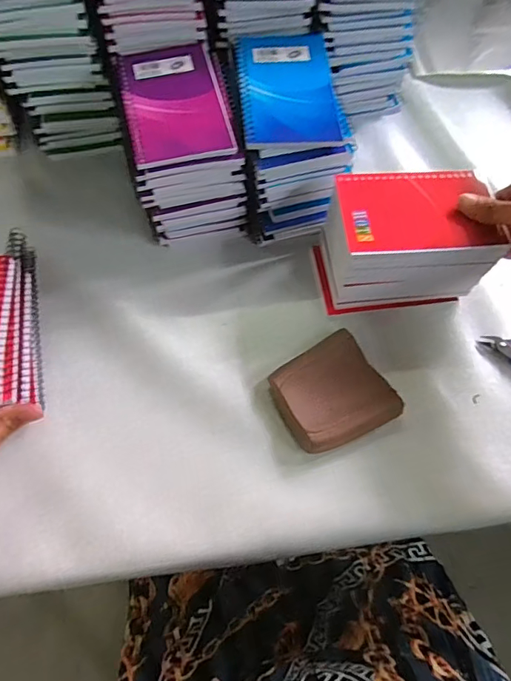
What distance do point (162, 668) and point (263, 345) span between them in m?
0.329

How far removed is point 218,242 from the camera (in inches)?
18.54

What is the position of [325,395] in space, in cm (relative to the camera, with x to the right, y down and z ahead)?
(5.8, 4.6, 38.4)

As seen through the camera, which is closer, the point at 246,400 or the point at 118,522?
the point at 118,522

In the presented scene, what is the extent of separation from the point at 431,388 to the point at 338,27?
35.8 centimetres

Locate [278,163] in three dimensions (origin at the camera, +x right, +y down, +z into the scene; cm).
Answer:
(1.9, -15.2, 39.5)

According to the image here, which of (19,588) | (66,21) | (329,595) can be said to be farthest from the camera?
(329,595)

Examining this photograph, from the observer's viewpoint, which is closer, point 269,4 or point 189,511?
point 189,511

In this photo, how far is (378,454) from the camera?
1.275ft

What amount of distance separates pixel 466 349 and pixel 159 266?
305 mm

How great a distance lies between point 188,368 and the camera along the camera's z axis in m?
0.412

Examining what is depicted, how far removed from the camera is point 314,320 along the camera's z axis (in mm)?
437

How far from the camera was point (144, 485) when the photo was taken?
1.212 feet

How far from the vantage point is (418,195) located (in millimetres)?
392

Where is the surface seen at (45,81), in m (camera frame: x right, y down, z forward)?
(-0.206, -0.254, 0.451)

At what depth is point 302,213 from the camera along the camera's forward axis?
44.2 cm

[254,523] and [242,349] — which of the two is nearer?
[254,523]

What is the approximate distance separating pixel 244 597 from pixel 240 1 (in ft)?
1.896

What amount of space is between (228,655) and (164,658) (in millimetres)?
64

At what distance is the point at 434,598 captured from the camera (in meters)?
0.510

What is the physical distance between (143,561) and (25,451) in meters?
0.131

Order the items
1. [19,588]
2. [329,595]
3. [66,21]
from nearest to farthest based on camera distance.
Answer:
1. [19,588]
2. [66,21]
3. [329,595]

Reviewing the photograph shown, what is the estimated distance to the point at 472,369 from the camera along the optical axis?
42.3 centimetres
